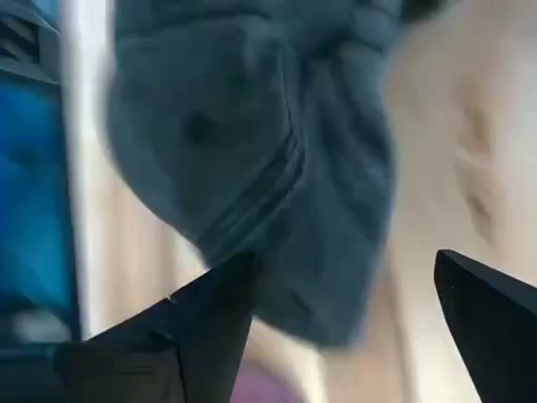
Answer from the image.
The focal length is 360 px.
planar end effector move to the grey hat @ column 255, row 157 (centimeters; count right and up as positive) = (-3.2, +2.6)
forward distance from the gripper tips along the approach axis to the grey hat @ column 255, row 157 (centimeters) = 2.7
